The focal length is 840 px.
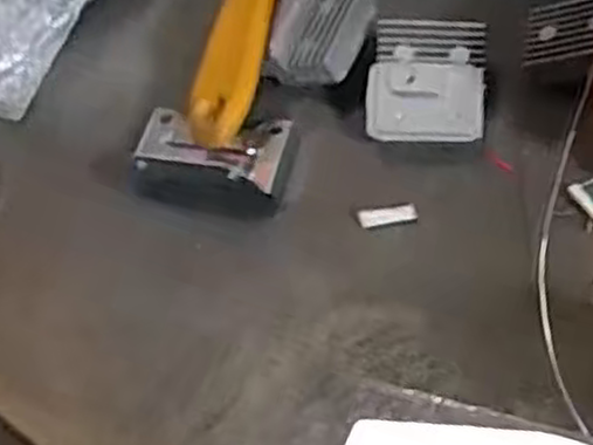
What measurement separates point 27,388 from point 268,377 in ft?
0.279

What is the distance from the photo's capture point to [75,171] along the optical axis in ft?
1.269

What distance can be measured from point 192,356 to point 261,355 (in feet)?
0.079

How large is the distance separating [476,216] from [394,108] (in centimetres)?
5.5

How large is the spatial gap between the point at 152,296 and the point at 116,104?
103mm

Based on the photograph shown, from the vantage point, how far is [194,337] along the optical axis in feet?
1.089

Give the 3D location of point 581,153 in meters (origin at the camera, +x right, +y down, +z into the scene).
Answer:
(0.120, -0.031, 0.349)

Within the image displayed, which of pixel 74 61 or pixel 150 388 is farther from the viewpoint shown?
pixel 74 61

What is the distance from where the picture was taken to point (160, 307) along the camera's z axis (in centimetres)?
34.1

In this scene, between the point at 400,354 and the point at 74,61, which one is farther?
the point at 74,61

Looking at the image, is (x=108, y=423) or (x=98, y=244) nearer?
(x=108, y=423)

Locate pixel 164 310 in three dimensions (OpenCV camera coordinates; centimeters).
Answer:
(-4.5, 3.4, 34.0)

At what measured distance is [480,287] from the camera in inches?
12.53

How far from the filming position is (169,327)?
33.5 centimetres

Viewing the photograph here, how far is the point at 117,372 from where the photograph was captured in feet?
1.096

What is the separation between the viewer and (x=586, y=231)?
0.321 metres

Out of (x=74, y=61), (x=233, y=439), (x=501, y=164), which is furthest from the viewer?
(x=74, y=61)

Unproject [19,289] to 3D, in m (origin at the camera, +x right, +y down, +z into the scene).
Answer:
(-0.096, 0.027, 0.358)

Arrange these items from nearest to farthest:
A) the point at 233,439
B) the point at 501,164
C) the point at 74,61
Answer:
the point at 233,439, the point at 501,164, the point at 74,61

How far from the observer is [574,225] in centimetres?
32.3

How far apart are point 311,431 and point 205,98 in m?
0.141

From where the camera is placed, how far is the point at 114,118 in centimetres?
40.5

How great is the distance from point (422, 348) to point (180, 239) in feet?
0.342
